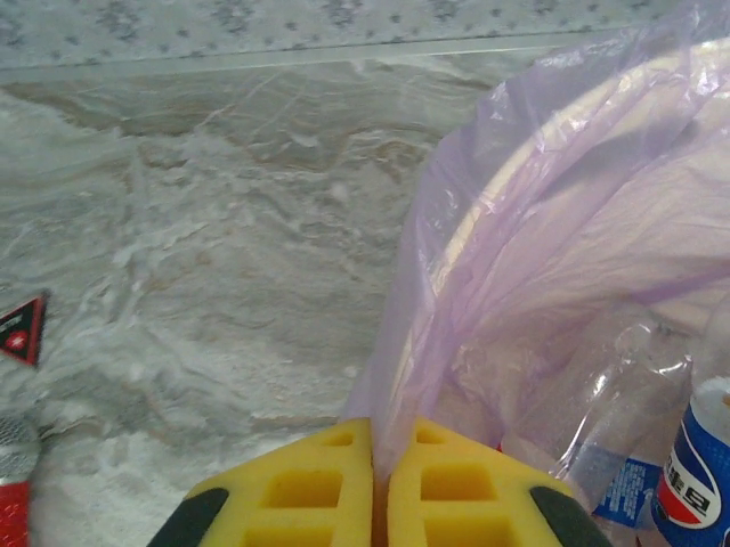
The camera is separated from the red triangle at column 21, row 331 by 37 centimetres.
Along the camera's viewing axis, point column 171, row 132 is 45 centimetres out.
Point column 88, row 528 lies at roughly 33 centimetres from the camera.
